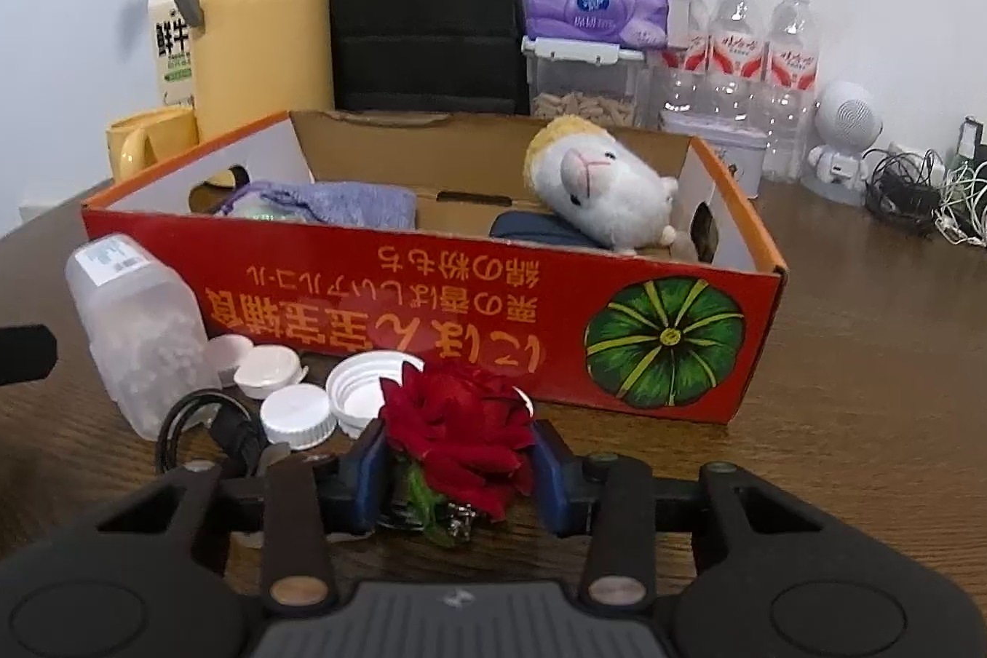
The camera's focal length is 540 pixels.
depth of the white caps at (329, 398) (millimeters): 197
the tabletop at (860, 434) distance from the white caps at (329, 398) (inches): 9
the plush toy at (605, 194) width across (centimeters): 5
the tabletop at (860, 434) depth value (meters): 0.19
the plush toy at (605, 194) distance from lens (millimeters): 244
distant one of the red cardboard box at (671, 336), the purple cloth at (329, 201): purple cloth
